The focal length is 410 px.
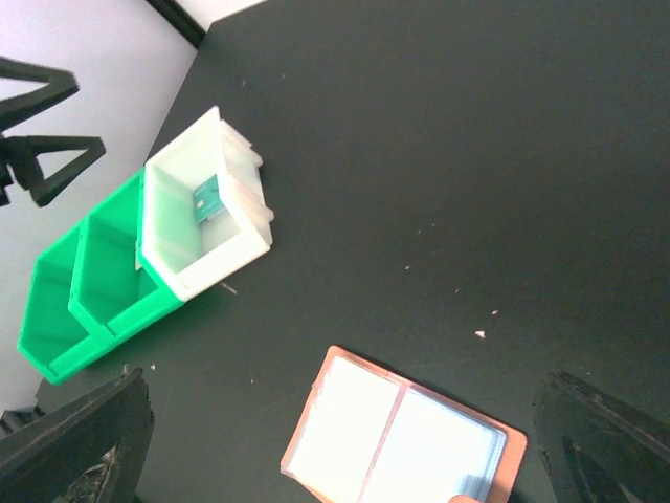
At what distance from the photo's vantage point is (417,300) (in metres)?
0.321

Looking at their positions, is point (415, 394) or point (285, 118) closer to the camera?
point (415, 394)

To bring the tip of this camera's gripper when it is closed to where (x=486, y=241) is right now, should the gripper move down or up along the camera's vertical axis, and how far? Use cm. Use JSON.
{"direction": "up", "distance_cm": 4.2}

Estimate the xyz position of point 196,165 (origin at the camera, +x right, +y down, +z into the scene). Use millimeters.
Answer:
(-167, -109, 507)

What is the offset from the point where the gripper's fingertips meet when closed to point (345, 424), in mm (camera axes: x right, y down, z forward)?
(9, 95, 210)

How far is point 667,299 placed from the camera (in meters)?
0.236

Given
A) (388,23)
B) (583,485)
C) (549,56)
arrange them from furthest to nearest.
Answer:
(388,23) → (549,56) → (583,485)

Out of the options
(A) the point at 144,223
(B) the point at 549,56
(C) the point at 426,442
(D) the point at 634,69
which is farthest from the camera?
(A) the point at 144,223

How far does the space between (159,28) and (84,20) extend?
0.136 meters

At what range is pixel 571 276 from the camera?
26.8 centimetres

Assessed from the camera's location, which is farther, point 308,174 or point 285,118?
point 285,118

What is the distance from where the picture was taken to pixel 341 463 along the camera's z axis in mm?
295

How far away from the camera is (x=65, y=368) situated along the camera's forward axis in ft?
1.626

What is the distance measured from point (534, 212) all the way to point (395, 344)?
0.467ft

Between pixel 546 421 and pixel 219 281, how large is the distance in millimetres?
406

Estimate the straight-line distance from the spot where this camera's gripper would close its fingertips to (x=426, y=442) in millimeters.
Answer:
206

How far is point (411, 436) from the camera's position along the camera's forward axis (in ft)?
0.906

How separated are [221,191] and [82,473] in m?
0.323

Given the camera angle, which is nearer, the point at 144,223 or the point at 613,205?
the point at 613,205

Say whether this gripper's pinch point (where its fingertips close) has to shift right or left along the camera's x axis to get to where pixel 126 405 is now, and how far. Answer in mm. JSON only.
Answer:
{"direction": "left", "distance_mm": 45}

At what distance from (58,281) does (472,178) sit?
56.0cm

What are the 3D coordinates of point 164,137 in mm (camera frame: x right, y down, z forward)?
(-279, -193, 686)

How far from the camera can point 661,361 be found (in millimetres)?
227

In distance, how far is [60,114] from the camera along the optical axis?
25.52 inches

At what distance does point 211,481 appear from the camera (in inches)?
14.11

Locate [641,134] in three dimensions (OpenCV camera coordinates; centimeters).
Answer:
(21.4, -8.1, 27.9)

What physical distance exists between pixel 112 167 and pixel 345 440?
0.647 m
